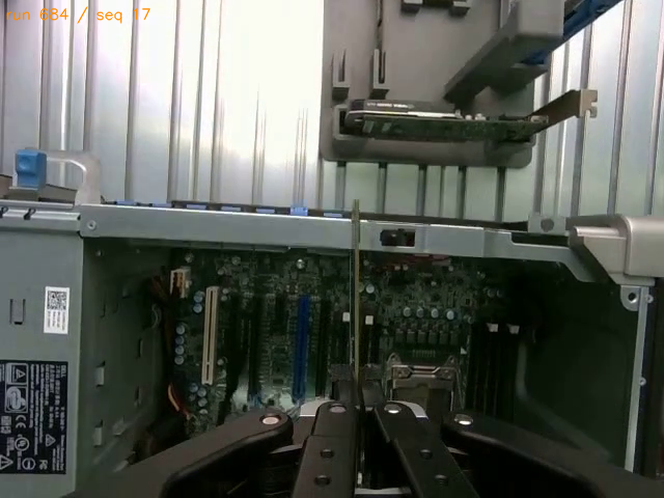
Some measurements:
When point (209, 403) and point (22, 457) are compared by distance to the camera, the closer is point (22, 457).
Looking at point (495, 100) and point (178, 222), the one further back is point (495, 100).
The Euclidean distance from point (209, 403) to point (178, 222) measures 0.22 metres.
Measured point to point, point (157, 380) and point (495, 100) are 0.41 metres apart.
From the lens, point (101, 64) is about 0.38 metres away.
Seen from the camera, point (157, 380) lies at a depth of 0.35 metres.
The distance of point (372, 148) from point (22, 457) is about 0.34 metres.
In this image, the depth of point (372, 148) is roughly 0.39 metres.
